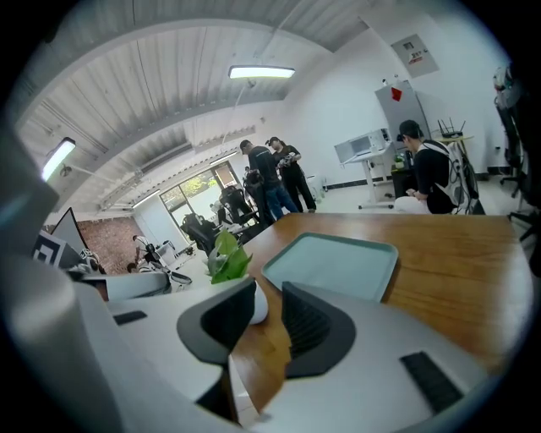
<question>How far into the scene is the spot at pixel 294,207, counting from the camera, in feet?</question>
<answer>6.9</answer>
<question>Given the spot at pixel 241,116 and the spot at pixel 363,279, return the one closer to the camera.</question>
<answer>spot at pixel 363,279</answer>
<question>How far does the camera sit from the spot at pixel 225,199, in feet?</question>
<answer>8.3</answer>
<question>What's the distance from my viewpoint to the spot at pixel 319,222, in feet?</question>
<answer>1.8</answer>
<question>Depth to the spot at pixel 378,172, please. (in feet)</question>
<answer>6.7</answer>
